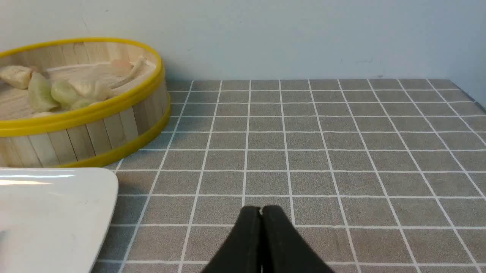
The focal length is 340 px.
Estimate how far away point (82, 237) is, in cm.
29.9
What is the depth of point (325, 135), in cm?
43.3
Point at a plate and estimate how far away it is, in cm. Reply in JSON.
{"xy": [58, 201], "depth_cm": 33.2}
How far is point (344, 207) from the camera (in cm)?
33.0
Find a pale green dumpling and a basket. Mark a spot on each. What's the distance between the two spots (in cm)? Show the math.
Pale green dumpling: at (43, 102), depth: about 41.2 cm
Basket: at (86, 137), depth: about 36.3 cm
Gap across the image: about 8.5 cm
Depth gap = 41.2 - 36.3 = 4.9 cm
Distance = sqrt(gap across the image^2 + depth gap^2) = sqrt(8.5^2 + 4.9^2) = 9.8 cm
